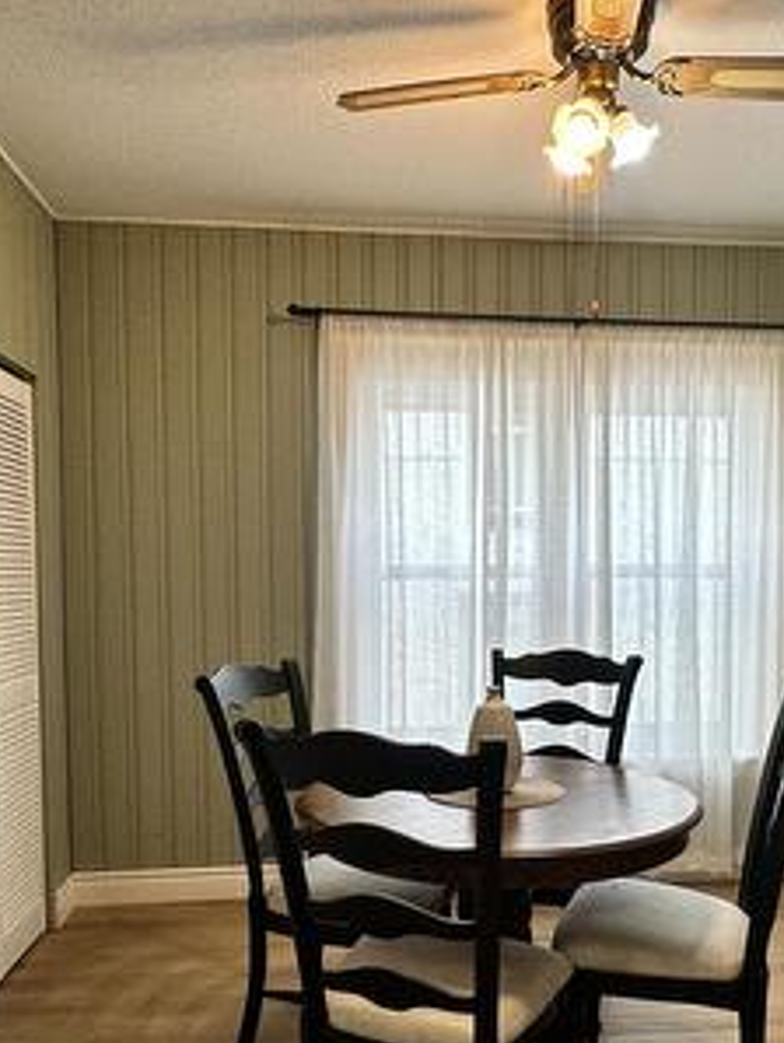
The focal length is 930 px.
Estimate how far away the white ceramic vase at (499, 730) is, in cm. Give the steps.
Edge pixels: (488, 688), (509, 794)
Real size: about 24.7 cm
Size in pixels = sqrt((509 - 488)^2 + (794 - 688)^2) = 108 px
Depth = focal length * real size / size in pixels = 930 * 24.7 / 108 = 212.7 cm
